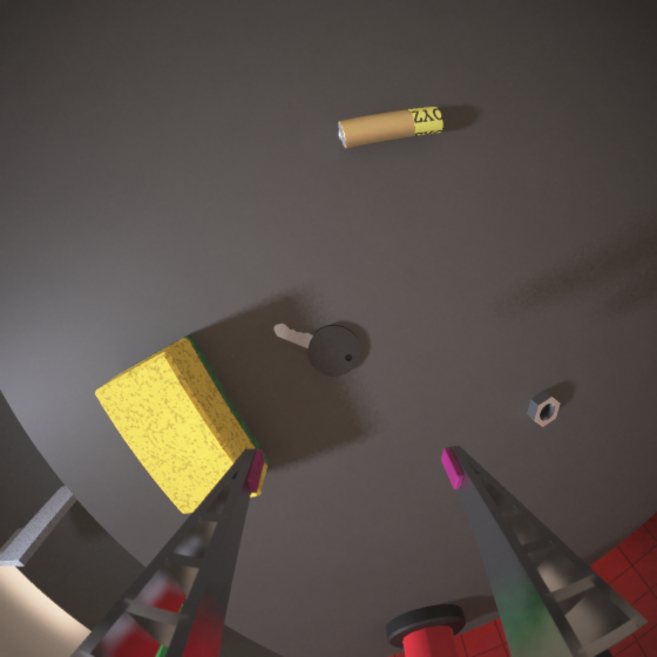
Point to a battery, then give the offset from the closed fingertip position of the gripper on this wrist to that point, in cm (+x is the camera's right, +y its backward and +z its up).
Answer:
(390,126), offset (1.9, -1.7, 14.3)

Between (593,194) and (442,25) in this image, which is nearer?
(442,25)

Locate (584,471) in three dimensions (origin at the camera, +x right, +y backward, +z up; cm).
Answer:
(21.9, -20.3, -12.2)

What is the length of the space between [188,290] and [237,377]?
0.055 metres

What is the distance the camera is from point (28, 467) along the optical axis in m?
1.259

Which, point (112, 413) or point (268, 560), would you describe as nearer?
point (112, 413)

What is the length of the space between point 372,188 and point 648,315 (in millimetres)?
233

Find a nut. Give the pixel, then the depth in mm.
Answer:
(546, 412), 182 mm

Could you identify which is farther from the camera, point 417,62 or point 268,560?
point 268,560

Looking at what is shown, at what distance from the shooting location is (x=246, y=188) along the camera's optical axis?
0.501 feet

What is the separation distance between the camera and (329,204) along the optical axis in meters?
0.155

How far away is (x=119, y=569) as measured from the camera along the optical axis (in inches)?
57.53

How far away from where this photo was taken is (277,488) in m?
0.198

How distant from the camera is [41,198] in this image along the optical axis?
0.148 meters

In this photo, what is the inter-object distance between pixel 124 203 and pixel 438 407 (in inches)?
8.55

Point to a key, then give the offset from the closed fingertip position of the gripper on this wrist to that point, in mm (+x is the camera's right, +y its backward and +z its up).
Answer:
(325, 347), offset (-11, -55, 38)

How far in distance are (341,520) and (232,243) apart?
194 millimetres

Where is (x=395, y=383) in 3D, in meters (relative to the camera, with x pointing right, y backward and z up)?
(0.038, -0.179, -0.030)

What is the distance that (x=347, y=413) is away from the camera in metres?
0.184

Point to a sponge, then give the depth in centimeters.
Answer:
(178, 421), 14.8 centimeters

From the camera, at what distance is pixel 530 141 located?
0.470ft
